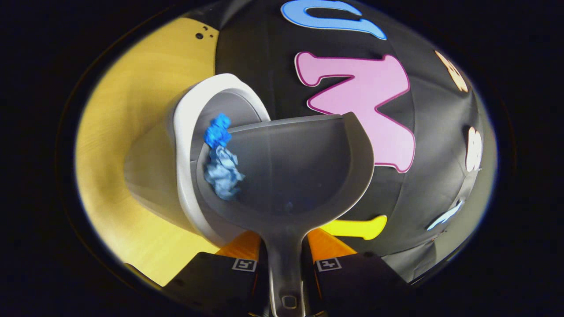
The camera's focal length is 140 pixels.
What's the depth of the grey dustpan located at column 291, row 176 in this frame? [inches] Close to 6.7 inches.
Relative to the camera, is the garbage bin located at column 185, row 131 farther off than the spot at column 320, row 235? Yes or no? No.
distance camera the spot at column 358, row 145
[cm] 14.8 centimeters or so.
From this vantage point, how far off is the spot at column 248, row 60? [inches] I'd estimate 13.4 inches.
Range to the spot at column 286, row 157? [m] 0.177 meters, roughly.
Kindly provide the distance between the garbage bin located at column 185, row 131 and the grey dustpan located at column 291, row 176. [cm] Approximately 12.7 centimeters.
